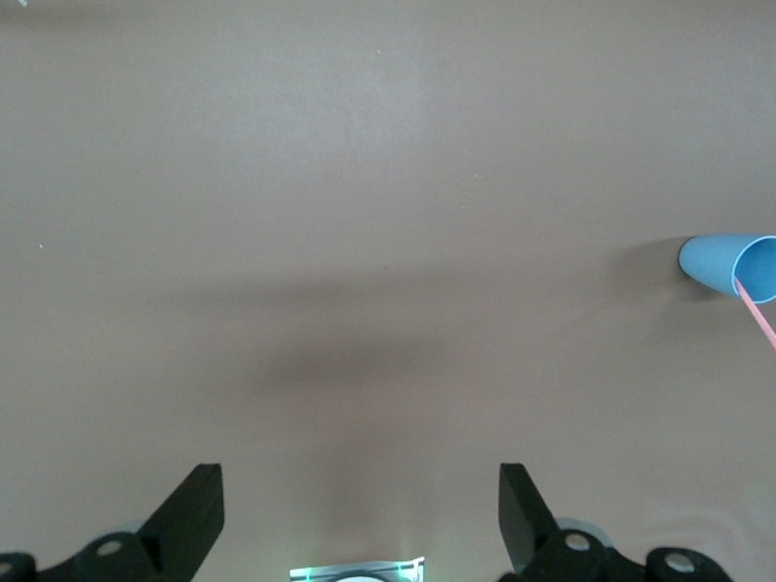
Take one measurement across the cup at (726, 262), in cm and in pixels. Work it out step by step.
Real size ≈ 7.2 cm
Endpoints: (726, 234), (726, 294)
Size in the image = 294 − 234 = 60 px
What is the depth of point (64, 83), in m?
0.48
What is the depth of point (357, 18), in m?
0.49
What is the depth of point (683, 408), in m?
0.67
